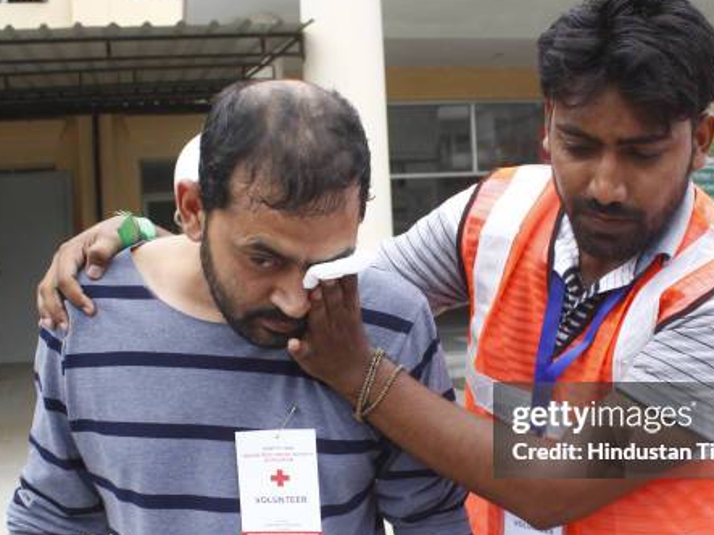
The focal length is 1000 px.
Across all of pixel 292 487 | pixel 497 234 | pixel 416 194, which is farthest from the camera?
pixel 416 194

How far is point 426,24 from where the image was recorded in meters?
10.0

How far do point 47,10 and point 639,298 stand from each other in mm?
12193

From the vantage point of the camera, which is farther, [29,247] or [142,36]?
[29,247]

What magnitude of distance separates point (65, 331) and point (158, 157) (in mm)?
11518

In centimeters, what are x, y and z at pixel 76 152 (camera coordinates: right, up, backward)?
(-355, 146, -1290)

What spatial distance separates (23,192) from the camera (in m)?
12.9

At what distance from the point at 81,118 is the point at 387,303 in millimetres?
11950

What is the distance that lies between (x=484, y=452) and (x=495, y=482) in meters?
0.05

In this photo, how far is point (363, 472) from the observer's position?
147 centimetres

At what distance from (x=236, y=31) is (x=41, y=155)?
6.93m

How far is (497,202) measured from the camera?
1774mm

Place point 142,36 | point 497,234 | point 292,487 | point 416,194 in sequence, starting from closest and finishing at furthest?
point 292,487 < point 497,234 < point 142,36 < point 416,194

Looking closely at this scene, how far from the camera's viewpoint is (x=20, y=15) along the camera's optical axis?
40.8 feet

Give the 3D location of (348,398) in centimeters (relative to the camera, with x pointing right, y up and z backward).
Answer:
(-1, -19, -142)

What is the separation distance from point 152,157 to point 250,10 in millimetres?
4029

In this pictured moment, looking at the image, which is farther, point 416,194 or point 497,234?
point 416,194

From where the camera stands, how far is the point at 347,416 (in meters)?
1.46

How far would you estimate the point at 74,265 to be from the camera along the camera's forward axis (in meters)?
1.59

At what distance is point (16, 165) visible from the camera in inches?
508

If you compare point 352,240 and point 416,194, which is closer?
point 352,240

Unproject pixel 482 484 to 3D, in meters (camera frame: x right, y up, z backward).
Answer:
(0.19, -0.32, -1.46)

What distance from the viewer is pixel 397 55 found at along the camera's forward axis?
11.2 m
